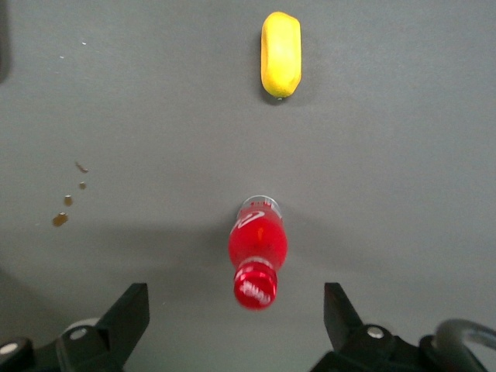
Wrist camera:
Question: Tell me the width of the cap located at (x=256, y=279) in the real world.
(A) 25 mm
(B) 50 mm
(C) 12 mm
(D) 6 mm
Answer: A

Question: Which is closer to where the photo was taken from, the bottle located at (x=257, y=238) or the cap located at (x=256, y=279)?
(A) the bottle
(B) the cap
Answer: B

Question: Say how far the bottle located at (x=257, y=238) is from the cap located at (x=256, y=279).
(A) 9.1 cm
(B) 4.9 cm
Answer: B

